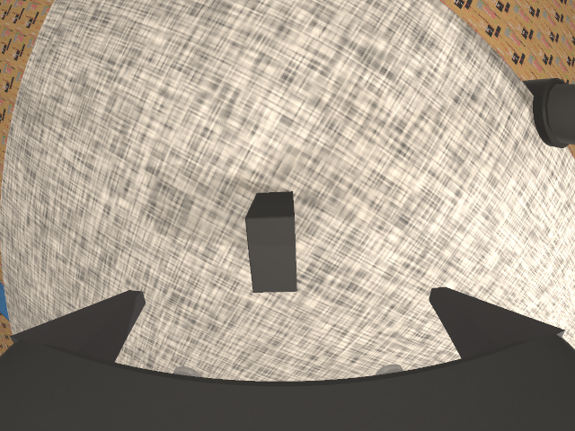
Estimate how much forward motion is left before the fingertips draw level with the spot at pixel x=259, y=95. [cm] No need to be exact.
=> 17 cm
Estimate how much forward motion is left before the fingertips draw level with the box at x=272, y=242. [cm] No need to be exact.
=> 10 cm
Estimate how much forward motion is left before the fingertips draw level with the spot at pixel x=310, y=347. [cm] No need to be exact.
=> 18 cm
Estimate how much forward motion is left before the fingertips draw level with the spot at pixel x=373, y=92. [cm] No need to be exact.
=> 17 cm
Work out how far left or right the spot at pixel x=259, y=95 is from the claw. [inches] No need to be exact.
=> 1 in left
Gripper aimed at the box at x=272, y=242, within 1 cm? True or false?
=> false
